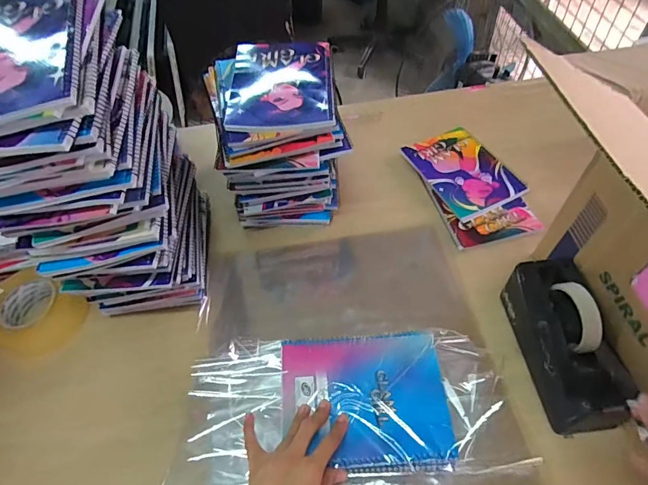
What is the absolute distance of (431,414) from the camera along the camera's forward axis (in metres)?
0.487

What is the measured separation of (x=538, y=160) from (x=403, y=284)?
36.4 cm

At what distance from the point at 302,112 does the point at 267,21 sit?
194.9 cm

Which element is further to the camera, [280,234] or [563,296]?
[280,234]

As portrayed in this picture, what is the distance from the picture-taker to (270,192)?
662 mm

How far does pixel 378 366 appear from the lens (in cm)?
52.4

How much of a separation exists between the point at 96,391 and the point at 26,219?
1.036ft

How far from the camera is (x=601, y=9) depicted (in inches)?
51.39

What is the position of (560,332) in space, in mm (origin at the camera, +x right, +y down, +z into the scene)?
(294, 113, 511)

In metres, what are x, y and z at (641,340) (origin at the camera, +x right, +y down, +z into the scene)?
(0.365, 0.112, 0.472)

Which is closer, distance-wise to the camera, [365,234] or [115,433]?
[115,433]

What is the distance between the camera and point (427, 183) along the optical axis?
77.2 centimetres

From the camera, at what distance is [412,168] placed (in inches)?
31.37

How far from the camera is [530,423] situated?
1.744ft

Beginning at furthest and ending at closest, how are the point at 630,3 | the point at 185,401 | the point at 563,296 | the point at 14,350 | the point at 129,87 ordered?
the point at 630,3 > the point at 14,350 > the point at 185,401 > the point at 563,296 > the point at 129,87

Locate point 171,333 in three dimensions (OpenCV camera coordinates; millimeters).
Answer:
(-238, 142, 639)

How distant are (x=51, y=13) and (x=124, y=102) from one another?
0.100 m

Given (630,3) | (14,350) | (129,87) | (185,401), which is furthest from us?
(630,3)

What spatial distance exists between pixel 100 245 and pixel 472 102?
2.652ft

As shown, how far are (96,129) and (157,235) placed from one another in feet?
0.467

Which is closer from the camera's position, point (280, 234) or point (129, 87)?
point (129, 87)

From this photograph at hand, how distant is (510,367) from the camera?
56.9 centimetres

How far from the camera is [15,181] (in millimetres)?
384
